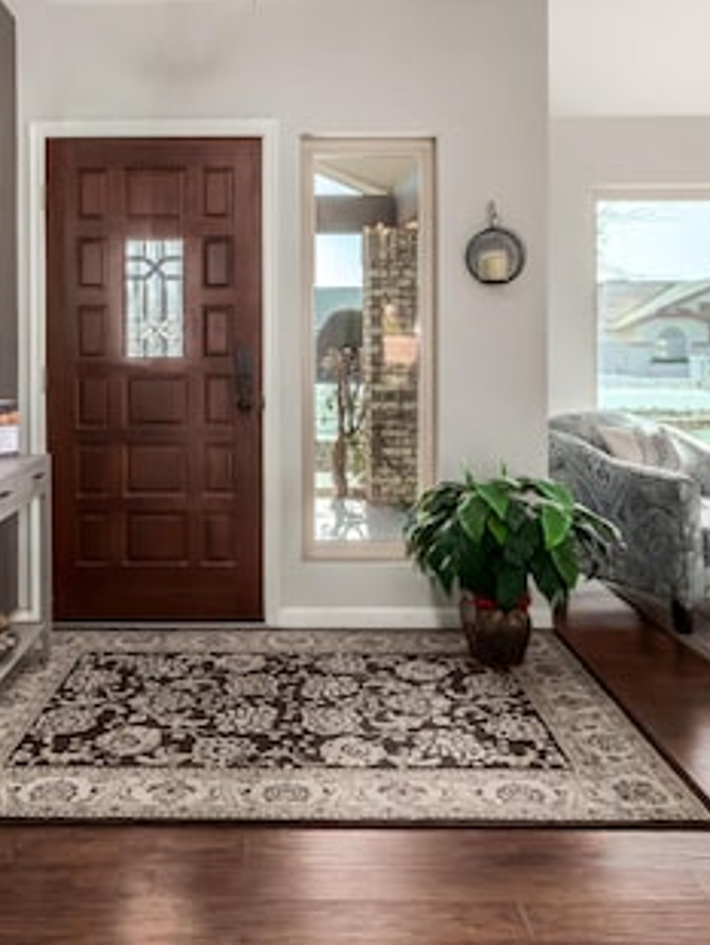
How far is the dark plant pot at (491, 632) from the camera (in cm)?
335.9
